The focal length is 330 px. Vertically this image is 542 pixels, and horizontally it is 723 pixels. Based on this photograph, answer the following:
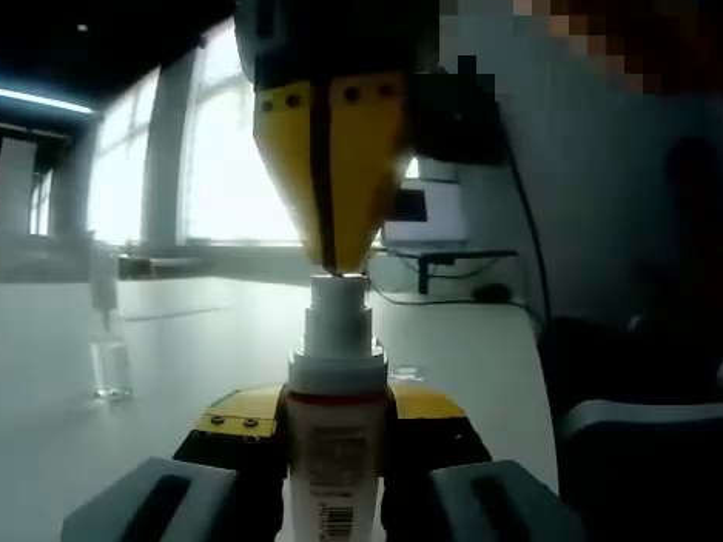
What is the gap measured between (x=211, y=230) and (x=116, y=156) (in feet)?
6.755

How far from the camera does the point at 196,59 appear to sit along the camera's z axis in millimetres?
2063

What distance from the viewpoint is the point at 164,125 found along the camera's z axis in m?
2.218

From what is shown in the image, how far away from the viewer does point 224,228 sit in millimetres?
1922

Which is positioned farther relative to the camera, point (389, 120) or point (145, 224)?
point (145, 224)

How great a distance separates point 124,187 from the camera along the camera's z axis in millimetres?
2557

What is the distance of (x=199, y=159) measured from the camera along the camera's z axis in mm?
2027

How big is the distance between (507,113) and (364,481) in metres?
1.392

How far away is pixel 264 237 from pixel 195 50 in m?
1.944

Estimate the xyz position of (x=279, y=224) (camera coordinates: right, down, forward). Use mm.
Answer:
(-444, -256, 1737)

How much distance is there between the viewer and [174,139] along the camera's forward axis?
7.029 ft

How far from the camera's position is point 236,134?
1.871 metres

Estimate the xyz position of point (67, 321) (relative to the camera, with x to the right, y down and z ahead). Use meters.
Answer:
(-0.462, 0.095, 0.360)

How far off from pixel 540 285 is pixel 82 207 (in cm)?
489.1

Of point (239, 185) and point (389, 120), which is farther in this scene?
point (239, 185)

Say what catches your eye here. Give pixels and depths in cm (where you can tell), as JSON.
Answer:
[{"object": "white pump bottle", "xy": [336, 465], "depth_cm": 8.6}, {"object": "small clear cover", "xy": [108, 367]}]

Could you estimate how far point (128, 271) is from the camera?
155.6cm

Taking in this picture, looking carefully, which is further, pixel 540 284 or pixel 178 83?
pixel 178 83
